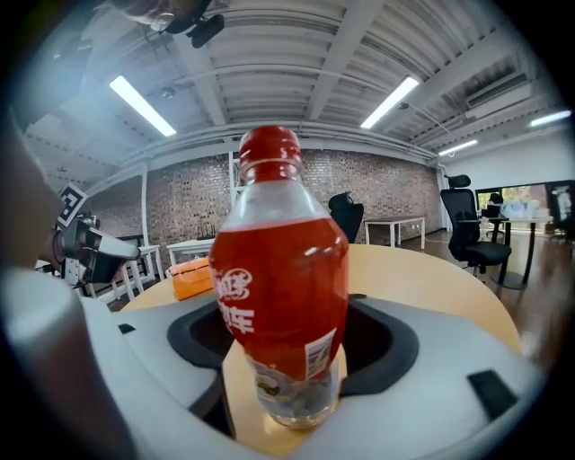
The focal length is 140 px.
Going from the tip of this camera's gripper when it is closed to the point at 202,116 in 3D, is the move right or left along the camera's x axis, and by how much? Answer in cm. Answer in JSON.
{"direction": "left", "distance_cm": 150.1}

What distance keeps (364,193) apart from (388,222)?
89.0 centimetres

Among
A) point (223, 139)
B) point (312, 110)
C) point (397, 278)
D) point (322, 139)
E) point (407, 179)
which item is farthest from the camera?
point (407, 179)

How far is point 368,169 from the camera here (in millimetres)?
2600

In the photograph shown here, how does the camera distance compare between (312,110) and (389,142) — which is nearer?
(312,110)

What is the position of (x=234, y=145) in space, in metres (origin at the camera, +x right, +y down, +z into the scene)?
(-1.033, -1.535, 2.166)

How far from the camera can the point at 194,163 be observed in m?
2.100

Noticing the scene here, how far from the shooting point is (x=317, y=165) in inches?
95.92

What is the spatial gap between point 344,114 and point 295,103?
3.245 ft

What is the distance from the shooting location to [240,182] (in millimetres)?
2167

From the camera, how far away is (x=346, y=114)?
2022 mm

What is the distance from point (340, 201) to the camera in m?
1.108

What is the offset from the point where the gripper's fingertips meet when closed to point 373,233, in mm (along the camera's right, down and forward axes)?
(1780, 53, 2548)

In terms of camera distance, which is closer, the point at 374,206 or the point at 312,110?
the point at 312,110

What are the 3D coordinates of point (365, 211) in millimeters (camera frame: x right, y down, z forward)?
(1547, -347, 2605)

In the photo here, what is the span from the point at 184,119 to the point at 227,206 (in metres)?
1.774

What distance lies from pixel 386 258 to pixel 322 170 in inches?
95.02

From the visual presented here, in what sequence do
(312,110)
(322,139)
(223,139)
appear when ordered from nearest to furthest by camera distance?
(312,110) < (223,139) < (322,139)

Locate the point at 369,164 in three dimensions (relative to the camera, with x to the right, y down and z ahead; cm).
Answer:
(174.9, -140.9, 260.2)

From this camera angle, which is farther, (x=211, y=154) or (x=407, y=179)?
(x=407, y=179)

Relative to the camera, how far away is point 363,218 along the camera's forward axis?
260.5cm

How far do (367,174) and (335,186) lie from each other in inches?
34.70

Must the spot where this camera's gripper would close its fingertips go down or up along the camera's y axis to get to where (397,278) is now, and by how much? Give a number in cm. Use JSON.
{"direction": "down", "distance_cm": 6.4}

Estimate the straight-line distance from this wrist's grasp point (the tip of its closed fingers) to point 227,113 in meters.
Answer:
2.717

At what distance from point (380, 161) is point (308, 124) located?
6.490 feet

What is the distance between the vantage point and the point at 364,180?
258.5 cm

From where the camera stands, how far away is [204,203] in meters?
2.154
